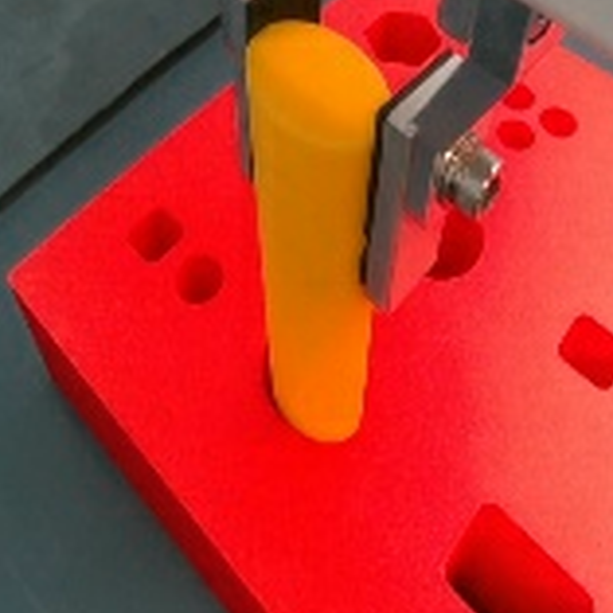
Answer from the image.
Relative to the camera, is the surface at 314,240 farther off than the surface at 376,532? Answer: nope
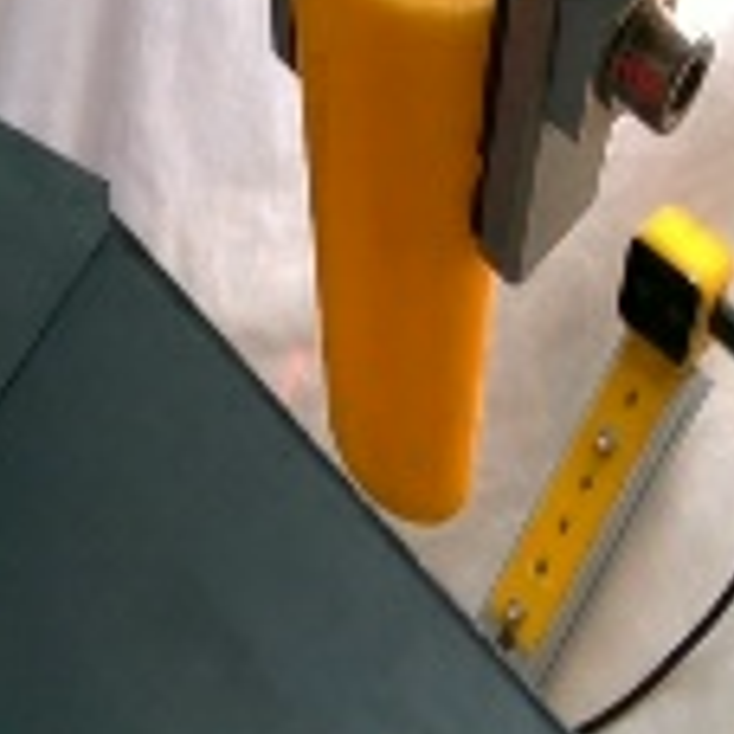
Relative to the camera, is the surface at 602,222 farther off than the surface at 196,16? Answer: nope
